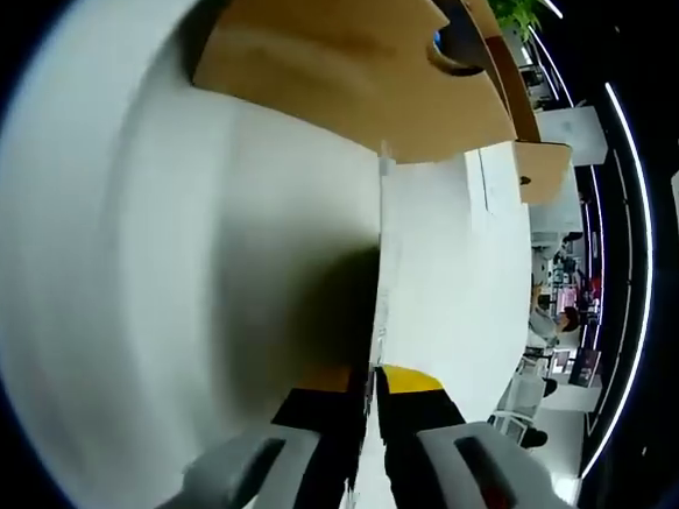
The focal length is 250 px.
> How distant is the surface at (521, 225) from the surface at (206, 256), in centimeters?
71.8
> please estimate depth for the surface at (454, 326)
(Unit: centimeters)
23.3
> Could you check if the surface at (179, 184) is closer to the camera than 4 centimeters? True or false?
false
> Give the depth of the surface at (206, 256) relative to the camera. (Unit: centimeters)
9.2
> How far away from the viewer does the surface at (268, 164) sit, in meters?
0.110
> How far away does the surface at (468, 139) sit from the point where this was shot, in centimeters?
11.9
